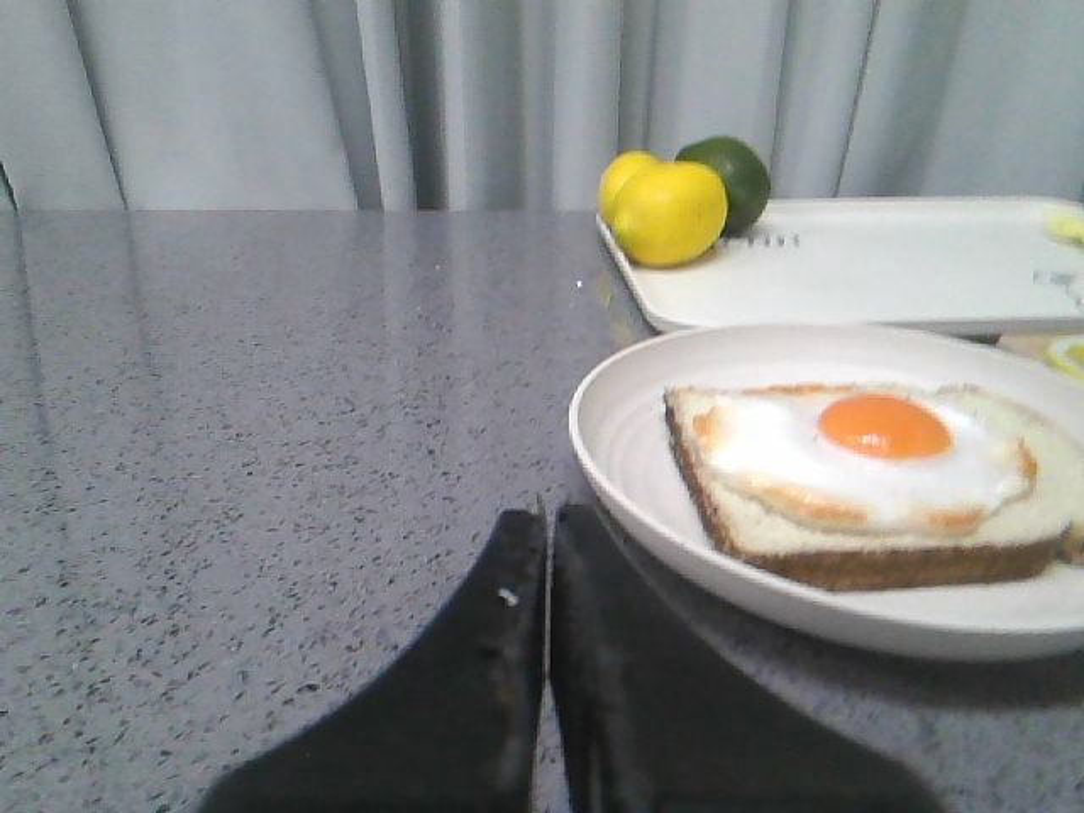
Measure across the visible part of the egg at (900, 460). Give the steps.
Real span ≈ 10.6 cm
Endpoints: (702, 453), (1036, 466)
Span in pixels = √((1036 − 702)² + (466 − 453)²) = 334 px
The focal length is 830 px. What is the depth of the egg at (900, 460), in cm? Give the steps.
Distance = focal length × real span ÷ span in pixels = 830 × 10.6 ÷ 334 = 26.3 cm
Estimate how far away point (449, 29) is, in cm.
63.8
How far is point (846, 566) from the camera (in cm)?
23.6
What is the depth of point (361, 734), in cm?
6.5
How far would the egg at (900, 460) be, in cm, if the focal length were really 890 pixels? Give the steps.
Distance = focal length × real span ÷ span in pixels = 890 × 10.6 ÷ 334 = 28.2 cm
